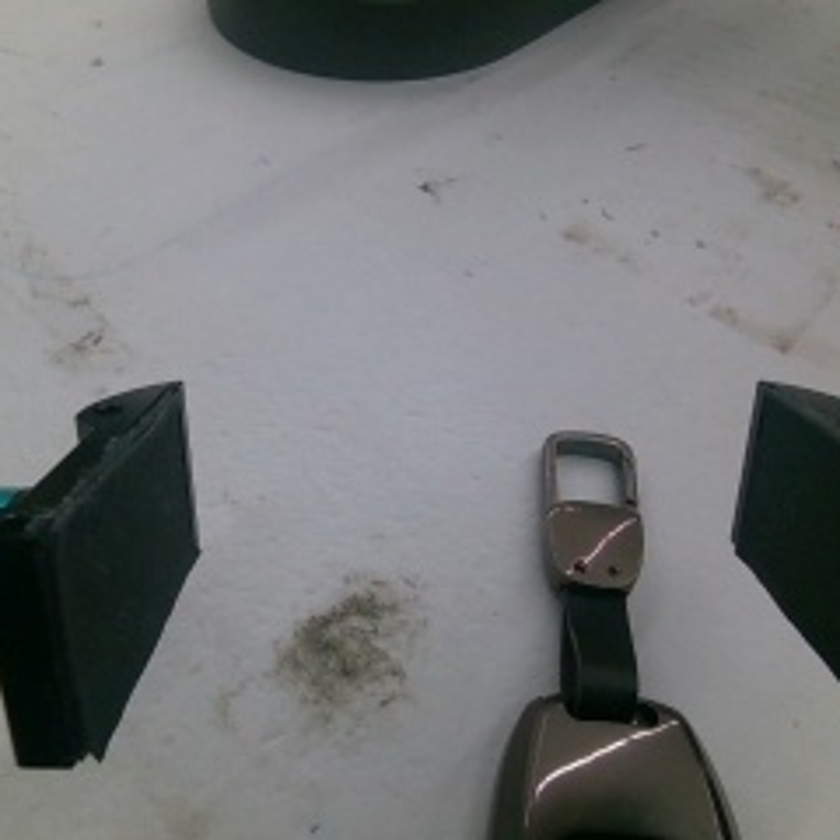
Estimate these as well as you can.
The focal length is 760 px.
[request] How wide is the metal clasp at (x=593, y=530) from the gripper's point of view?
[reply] approximately 1.9 centimeters
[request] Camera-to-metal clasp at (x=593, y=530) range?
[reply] approximately 16.4 centimeters
